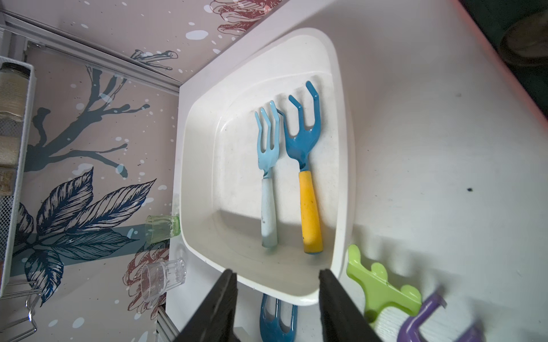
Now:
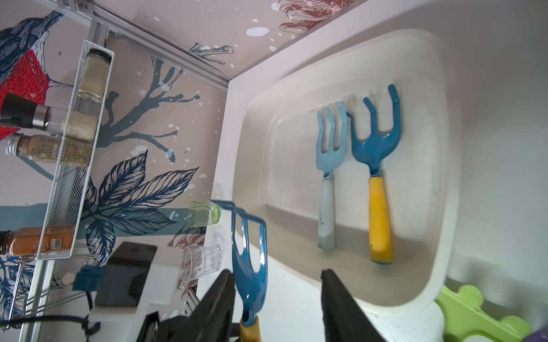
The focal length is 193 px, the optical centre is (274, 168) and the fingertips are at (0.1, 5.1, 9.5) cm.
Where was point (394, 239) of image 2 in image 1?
[324, 228]
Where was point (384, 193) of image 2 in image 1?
[312, 185]
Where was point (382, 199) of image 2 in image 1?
[310, 191]
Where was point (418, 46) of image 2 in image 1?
[315, 43]
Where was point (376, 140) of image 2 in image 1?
[303, 135]
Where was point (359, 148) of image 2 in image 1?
[292, 144]
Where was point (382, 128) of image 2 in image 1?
[308, 123]
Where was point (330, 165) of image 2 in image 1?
[268, 163]
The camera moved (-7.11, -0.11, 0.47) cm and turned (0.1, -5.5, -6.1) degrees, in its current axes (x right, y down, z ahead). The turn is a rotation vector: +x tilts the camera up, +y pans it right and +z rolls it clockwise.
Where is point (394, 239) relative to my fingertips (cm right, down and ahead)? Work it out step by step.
Match in image 1: (324, 228)
Lens distortion: small
Corrected for the turn = (324, 228) rotated by (-0.1, 5.5, 6.1) degrees = (337, 236)
Shift in x = 337 − 394 = -57 px
Pixels from centre = 337 − 274 = 63 px
Depth = (focal length × move right − pixels from centre × move ahead) / shift = (193 × (-7.11) − 63 × 0.47) / (-57) = (-1372.23 − 29.61) / (-57) = -1401.84 / (-57) = 24.6 cm
Right of the camera ≈ 15.4 cm
Down from the camera ≈ 8.4 cm
From the fingertips = (right, down, depth) − fingertips = (15.4, 8.4, 24.6) − (0.1, 5.1, 9.5) = (15.3, 3.3, 15.1) cm
Between the fingers? no
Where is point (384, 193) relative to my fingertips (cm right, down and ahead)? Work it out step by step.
Match in image 1: (312, 185)
Lens distortion: small
Corrected for the turn = (312, 185) rotated by (-0.1, 5.5, 6.1) degrees = (330, 191)
Shift in x = 330 − 384 = -54 px
Pixels from centre = 330 − 274 = 56 px
Depth = (focal length × move right − pixels from centre × move ahead) / shift = (193 × (-7.11) − 56 × 0.47) / (-54) = (-1372.23 − 26.32) / (-54) = -1398.55 / (-54) = 25.9 cm
Right of the camera ≈ 14.7 cm
Down from the camera ≈ 3.1 cm
From the fingertips = (right, down, depth) − fingertips = (14.7, 3.1, 25.9) − (0.1, 5.1, 9.5) = (14.6, -2.0, 16.4) cm
Between the fingers? no
